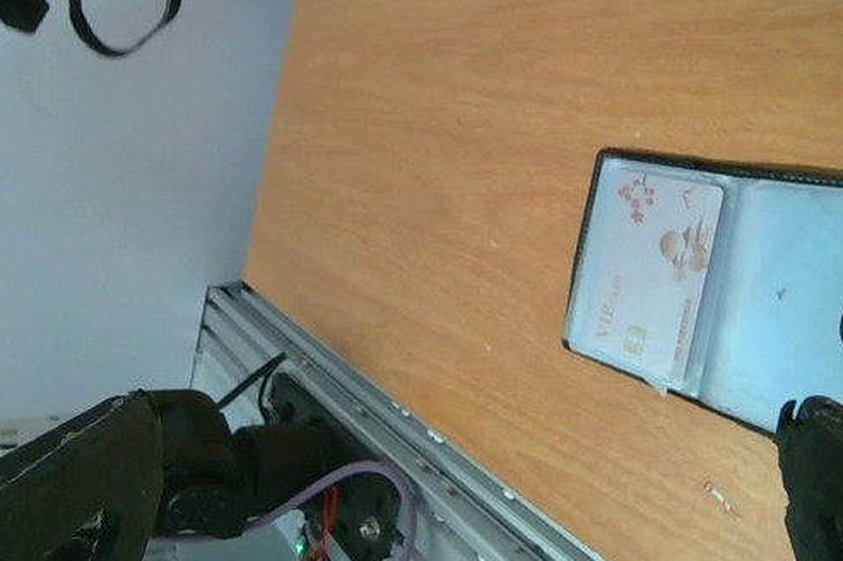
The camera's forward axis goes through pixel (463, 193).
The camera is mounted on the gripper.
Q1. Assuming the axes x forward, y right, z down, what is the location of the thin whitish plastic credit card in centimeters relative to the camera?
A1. [30.5, 8.4, 2.4]

